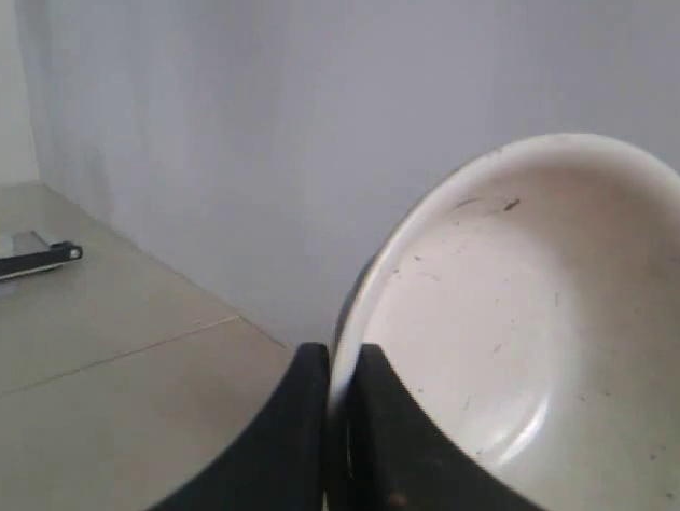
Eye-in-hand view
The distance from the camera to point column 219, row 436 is 50.8 centimetres.
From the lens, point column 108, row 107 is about 96.3 centimetres away.
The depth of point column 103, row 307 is 77.3 centimetres.
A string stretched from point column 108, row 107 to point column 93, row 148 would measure 14.8 centimetres.
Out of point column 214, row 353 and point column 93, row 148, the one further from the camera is point column 93, row 148.
